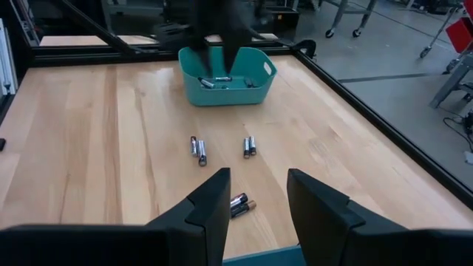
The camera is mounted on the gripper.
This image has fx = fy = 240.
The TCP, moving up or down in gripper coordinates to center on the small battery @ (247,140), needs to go 11 cm down.
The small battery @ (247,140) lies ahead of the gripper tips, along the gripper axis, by 32 cm.
